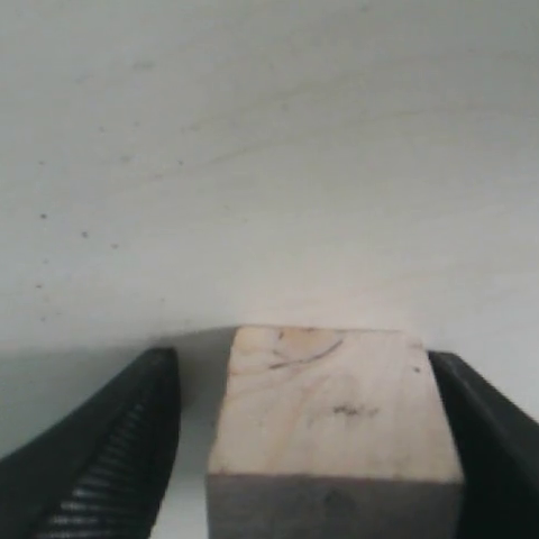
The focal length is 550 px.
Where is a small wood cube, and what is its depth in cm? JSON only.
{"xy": [334, 448], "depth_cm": 8.4}
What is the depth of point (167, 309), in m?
0.115
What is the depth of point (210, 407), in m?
0.125
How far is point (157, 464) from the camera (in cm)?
10.4
